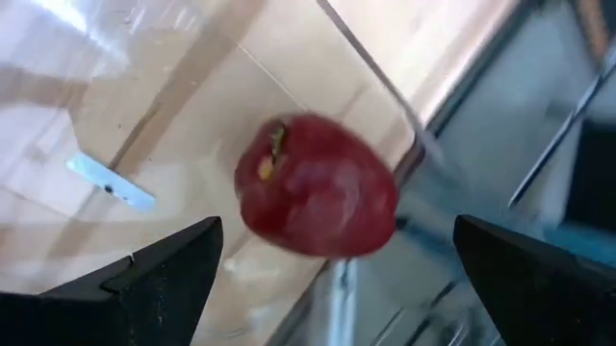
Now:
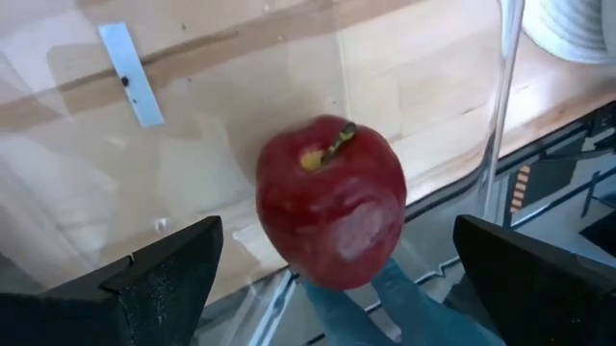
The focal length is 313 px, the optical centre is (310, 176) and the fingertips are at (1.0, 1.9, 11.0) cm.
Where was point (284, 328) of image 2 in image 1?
[363, 300]
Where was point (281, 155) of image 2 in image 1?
[246, 176]
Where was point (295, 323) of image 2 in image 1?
[371, 291]
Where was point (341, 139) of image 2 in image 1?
[276, 140]
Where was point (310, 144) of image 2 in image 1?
[261, 156]
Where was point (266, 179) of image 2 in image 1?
[242, 200]
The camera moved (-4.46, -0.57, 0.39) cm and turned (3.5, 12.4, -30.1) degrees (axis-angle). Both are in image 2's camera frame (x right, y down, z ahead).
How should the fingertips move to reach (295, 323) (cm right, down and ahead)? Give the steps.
Match in image 1: (371, 291)
Lens distortion: small
Corrected for the turn = (371, 291) rotated by (-3.5, -12.4, 30.1) degrees = (234, 311)
Parallax in x = 234 - 295 = -61 px
Pixels from centre = 234 - 310 = -76 px
Depth = (focal length * move right - pixels from centre * move ahead) / parallax = (313 * (-4.46) - (-76) * 0.39) / (-61) = (-1395.98 - (-29.64)) / (-61) = -1366.34 / (-61) = 22.4 cm
Right of the camera = (x - centre x) * depth / focal length = (295 - 310) * 22.4 / 313 = -1.1 cm
Down from the camera = (y - centre y) * depth / focal length = (323 - 176) * 22.4 / 313 = 10.5 cm
Offset = (right, down, depth) - fingertips = (-1.1, 10.5, 22.4) - (1.0, 1.9, 11.0) = (-2.1, 8.6, 11.4) cm
Between the fingers? no
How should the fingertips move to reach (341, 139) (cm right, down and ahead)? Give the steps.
Match in image 1: (276, 140)
Lens distortion: small
Corrected for the turn = (276, 140) rotated by (-3.5, -12.4, 30.1) degrees = (227, 127)
Parallax in x = 227 - 341 = -114 px
Pixels from centre = 227 - 310 = -83 px
Depth = (focal length * move right - pixels from centre * move ahead) / parallax = (313 * (-4.46) - (-83) * 0.39) / (-114) = (-1395.98 - (-32.37)) / (-114) = -1363.61 / (-114) = 12.0 cm
Right of the camera = (x - centre x) * depth / focal length = (341 - 310) * 12.0 / 313 = 1.2 cm
Down from the camera = (y - centre y) * depth / focal length = (139 - 176) * 12.0 / 313 = -1.4 cm
Offset = (right, down, depth) - fingertips = (1.2, -1.4, 12.0) - (1.0, 1.9, 11.0) = (0.2, -3.3, 1.0) cm
Between the fingers? no
